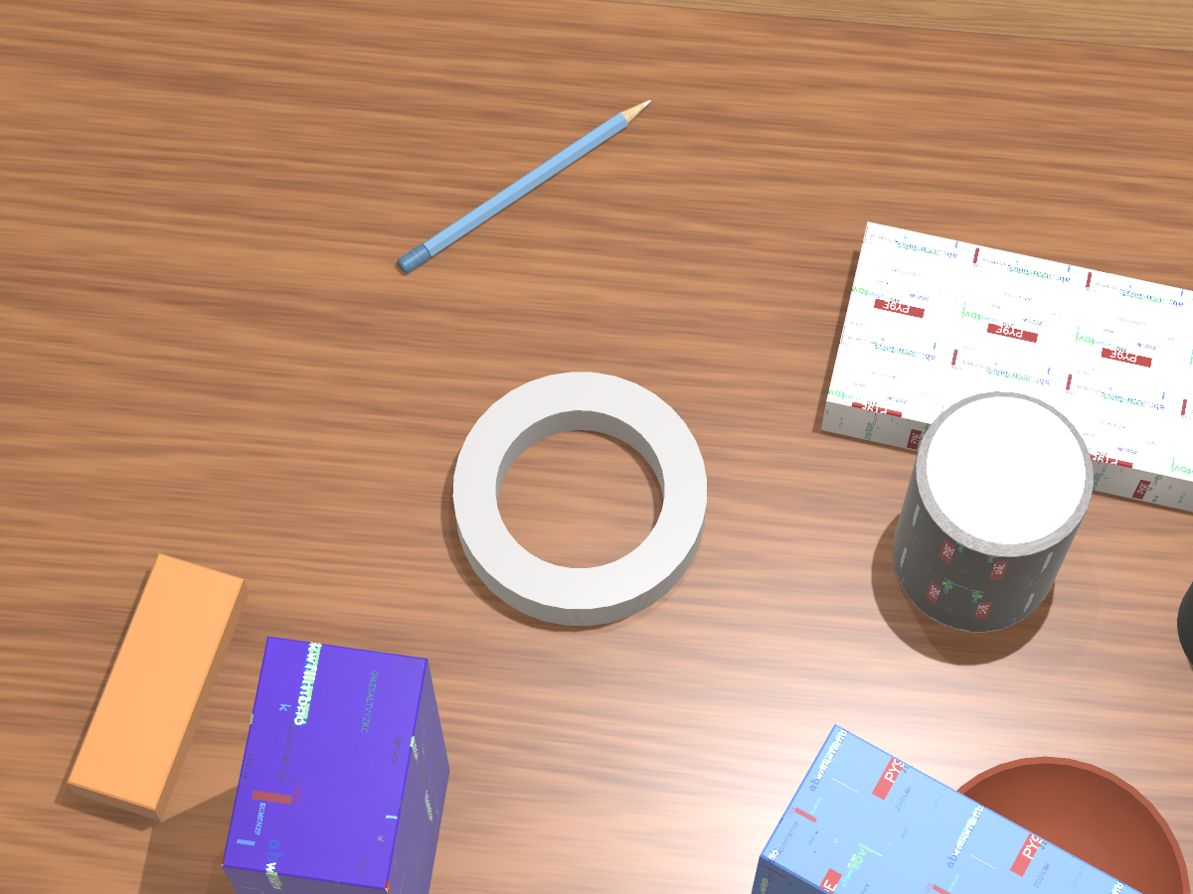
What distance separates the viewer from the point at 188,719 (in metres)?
1.22

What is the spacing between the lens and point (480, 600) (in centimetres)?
125.8

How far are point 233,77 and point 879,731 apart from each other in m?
0.45

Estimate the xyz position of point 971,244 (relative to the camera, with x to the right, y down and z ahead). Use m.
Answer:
(0.172, -0.093, 1.283)

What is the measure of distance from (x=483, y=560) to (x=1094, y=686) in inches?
10.91

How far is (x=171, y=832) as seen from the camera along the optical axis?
1219 millimetres

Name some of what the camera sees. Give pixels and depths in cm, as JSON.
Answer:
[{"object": "block", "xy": [158, 686], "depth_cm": 122.2}]

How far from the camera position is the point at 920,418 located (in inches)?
49.25

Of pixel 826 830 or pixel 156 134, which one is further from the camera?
pixel 156 134

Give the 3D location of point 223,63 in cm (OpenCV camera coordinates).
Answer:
(-18.2, -18.7, 136.0)

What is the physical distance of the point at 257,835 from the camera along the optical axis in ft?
3.44

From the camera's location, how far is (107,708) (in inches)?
47.96

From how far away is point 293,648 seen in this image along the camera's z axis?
1.08 m

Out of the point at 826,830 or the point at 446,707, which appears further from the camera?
the point at 446,707

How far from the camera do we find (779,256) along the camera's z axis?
1321 mm

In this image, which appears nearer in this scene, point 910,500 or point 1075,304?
point 910,500

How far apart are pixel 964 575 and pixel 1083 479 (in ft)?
0.22

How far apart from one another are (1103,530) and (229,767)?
407 millimetres
